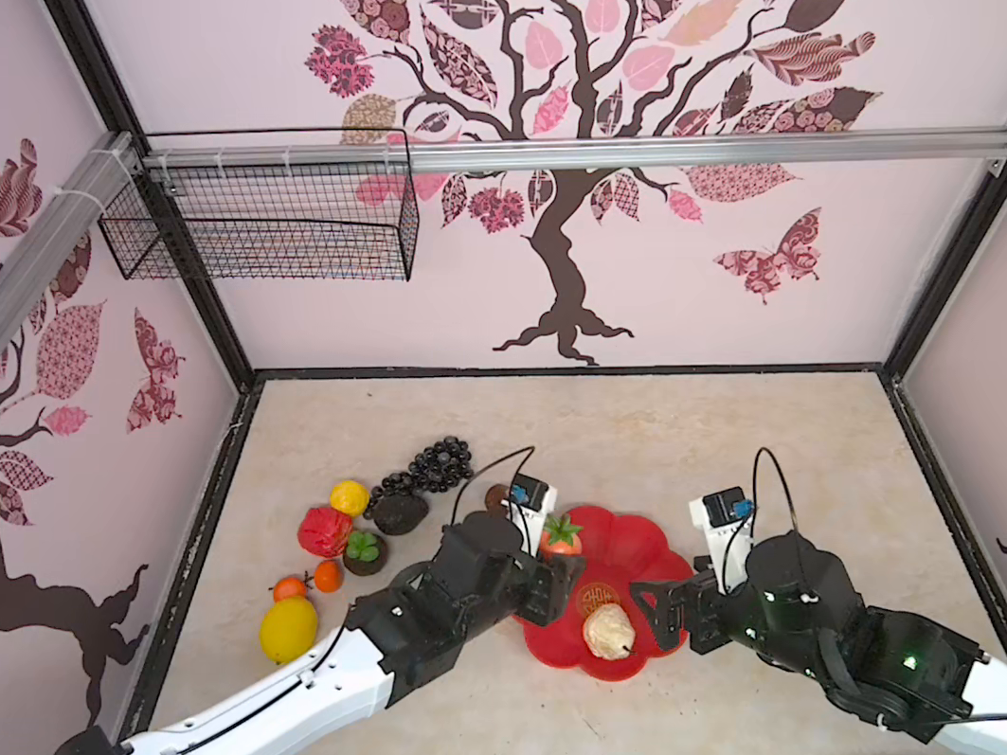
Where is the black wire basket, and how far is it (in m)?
(175, 224), 1.002 m
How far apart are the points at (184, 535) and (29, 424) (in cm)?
36.0
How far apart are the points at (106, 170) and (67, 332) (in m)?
0.203
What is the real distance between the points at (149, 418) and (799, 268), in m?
1.041
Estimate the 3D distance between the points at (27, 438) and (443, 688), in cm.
56.5
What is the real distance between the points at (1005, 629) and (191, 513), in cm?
123.9
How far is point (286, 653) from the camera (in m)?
0.870
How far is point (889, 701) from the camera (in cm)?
49.7
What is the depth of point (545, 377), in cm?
123.4
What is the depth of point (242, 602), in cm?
95.7
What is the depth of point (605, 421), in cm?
117.1
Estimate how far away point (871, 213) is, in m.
1.077
